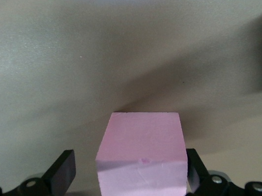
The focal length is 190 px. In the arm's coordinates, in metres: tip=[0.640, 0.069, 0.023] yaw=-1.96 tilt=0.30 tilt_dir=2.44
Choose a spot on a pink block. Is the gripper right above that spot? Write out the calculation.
Pink block: at (142, 153)
Where the gripper would land: (130, 151)
Gap right in the picture ≈ 0.013 m
Gap up in the picture ≈ 0.025 m
Picture right, in the arm's axes = (cos(yaw), sin(yaw)) = (cos(-1.96), sin(-1.96)) = (-0.379, -0.925)
Picture up, in the arm's axes = (-sin(yaw), cos(yaw)) = (0.925, -0.379)
Move = gap right × picture right + gap up × picture up = 0.013 × (-0.379, -0.925) + 0.025 × (0.925, -0.379) = (0.018, -0.021) m
New position = tip + move = (0.640, 0.069) + (0.018, -0.021) = (0.658, 0.048) m
Distance to move = √(0.018² + (-0.021)²) = 0.028 m
Lined up (within 0.02 m)? 0.028 ≥ 0.02, so no
